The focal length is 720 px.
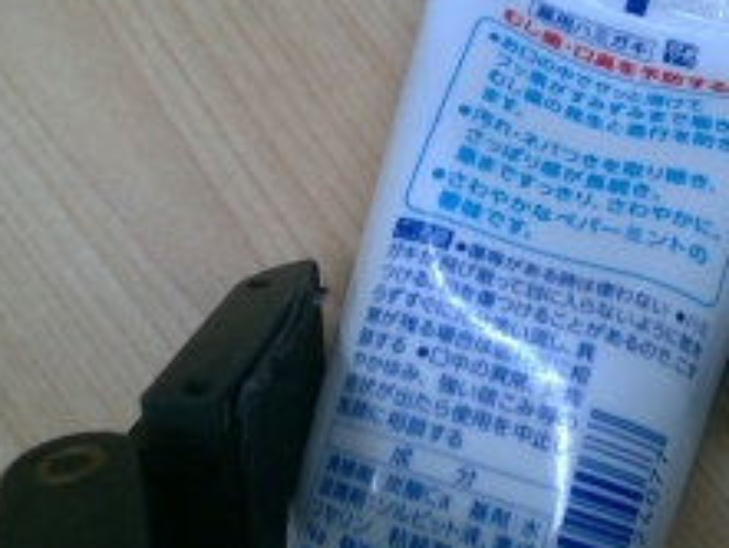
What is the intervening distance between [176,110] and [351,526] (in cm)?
7.0

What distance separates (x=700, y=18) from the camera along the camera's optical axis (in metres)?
0.094

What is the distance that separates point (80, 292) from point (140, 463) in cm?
5.8

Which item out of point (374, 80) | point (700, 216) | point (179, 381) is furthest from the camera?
point (374, 80)

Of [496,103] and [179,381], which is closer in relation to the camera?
[179,381]

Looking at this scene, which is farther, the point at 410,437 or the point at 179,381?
the point at 410,437

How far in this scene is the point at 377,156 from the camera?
0.367ft

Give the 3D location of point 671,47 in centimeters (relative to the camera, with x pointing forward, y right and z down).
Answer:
(9.4, 4.3, -3.2)

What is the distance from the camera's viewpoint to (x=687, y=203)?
0.089 meters

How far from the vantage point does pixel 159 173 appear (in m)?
0.117

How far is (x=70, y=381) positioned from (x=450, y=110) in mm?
71

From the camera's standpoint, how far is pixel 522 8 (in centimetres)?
9.7

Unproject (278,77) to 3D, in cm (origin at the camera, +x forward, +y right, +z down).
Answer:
(11.5, -1.3, -3.1)

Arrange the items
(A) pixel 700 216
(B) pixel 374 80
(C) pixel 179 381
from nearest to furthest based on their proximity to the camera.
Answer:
1. (C) pixel 179 381
2. (A) pixel 700 216
3. (B) pixel 374 80

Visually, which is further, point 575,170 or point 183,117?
point 183,117

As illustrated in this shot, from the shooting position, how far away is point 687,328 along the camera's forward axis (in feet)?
0.285

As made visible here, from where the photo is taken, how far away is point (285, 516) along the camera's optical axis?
0.078 meters

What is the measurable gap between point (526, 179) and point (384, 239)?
20 mm

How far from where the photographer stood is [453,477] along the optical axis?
0.087 m

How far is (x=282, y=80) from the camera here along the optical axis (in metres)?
0.115

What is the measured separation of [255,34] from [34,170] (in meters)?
0.040

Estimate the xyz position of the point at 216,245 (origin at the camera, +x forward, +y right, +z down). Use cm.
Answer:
(11.5, -2.2, -0.4)

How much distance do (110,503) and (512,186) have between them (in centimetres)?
5.8
